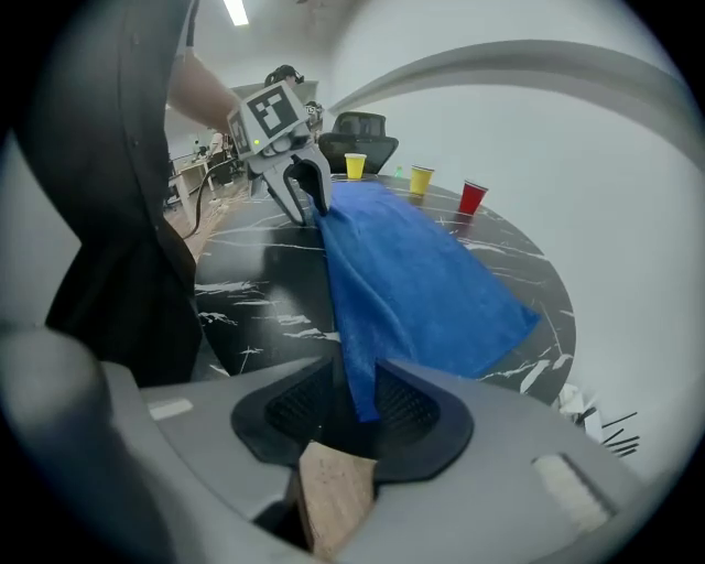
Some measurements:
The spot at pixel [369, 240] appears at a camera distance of 24 centimeters.
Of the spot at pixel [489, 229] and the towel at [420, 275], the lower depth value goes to the towel at [420, 275].
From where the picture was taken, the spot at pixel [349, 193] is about 40 centimeters away.
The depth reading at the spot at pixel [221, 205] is 226 centimeters.
